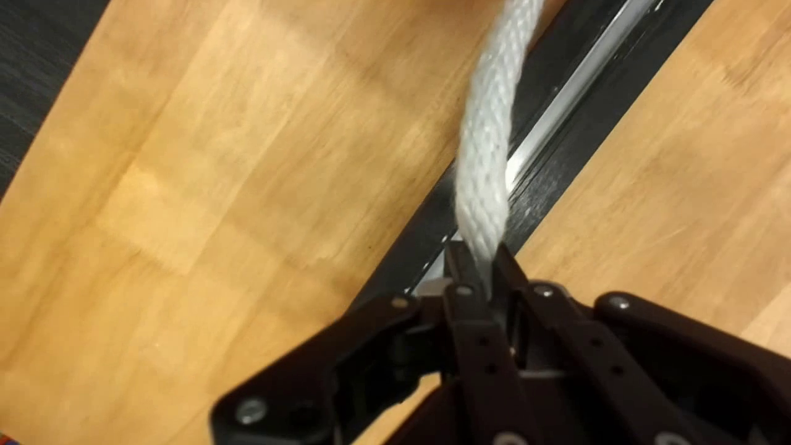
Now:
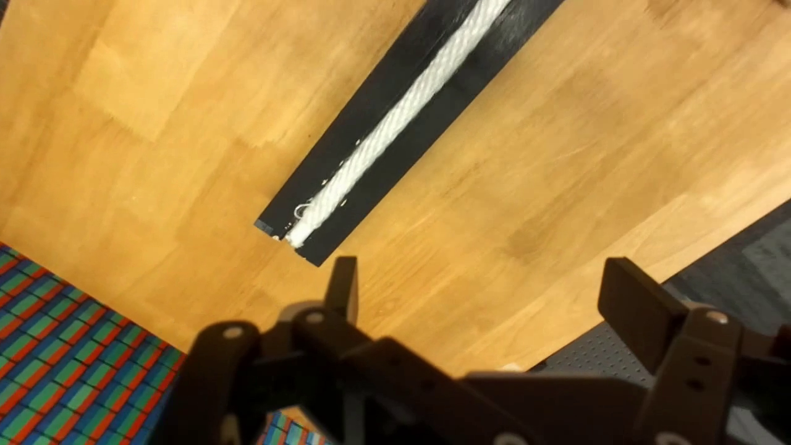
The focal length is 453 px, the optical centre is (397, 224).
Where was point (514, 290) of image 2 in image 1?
hidden
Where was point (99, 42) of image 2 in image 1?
[133, 169]
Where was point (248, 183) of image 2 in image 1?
[296, 312]
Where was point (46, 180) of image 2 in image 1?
[50, 334]
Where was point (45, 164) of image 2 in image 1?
[52, 315]
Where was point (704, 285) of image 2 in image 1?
hidden
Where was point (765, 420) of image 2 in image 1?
on the gripper
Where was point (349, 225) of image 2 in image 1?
hidden
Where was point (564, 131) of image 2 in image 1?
[659, 212]
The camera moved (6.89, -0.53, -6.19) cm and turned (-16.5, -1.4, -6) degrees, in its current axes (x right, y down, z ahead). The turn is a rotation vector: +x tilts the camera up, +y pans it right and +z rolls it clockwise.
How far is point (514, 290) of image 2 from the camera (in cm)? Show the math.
Match in image 1: hidden, so can't triangulate
Depth by eye ≈ 46.7 cm
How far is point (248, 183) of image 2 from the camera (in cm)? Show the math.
Match in image 1: (296, 312)
Lens distortion: small
Without the rotation = (296, 312) rotated by (16.5, 1.4, 6) degrees = (307, 170)
Disparity in x = 307 − 248 = 59 px
Pixels from centre = 307 − 397 = -90 px
Depth = (focal length × move right − pixels from centre × move ahead) / disparity = (453 × 6.89 − (-90) × (-6.19)) / 59 = (3121.17 − 557.1) / 59 = 2564.07 / 59 = 43.5 cm
